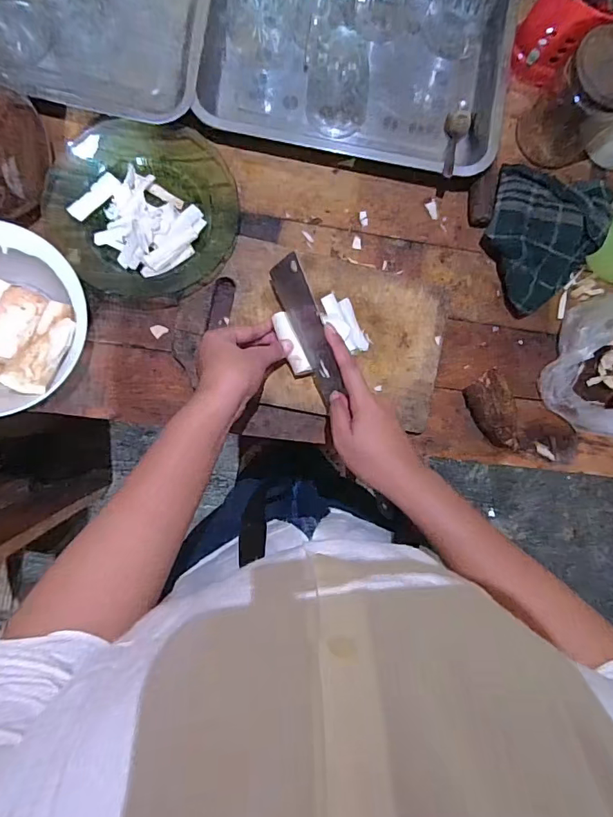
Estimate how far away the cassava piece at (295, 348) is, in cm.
49.4
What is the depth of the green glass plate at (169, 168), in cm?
50.1
